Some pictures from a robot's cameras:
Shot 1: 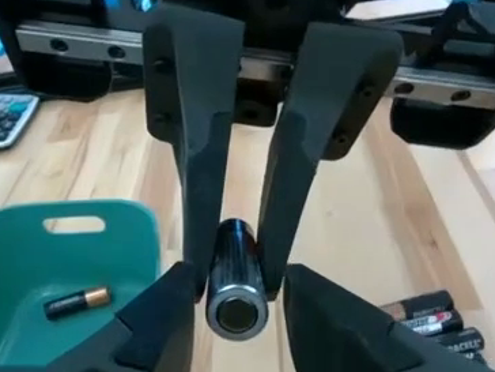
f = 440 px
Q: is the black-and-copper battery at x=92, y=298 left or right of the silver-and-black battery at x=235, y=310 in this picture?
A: left
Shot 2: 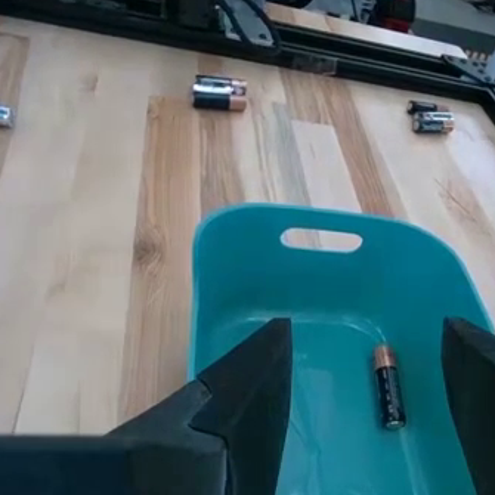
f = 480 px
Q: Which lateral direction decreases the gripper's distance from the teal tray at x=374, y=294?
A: right
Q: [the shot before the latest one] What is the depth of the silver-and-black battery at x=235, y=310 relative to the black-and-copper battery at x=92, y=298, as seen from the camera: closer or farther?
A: closer
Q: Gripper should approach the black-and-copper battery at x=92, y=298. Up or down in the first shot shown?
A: down
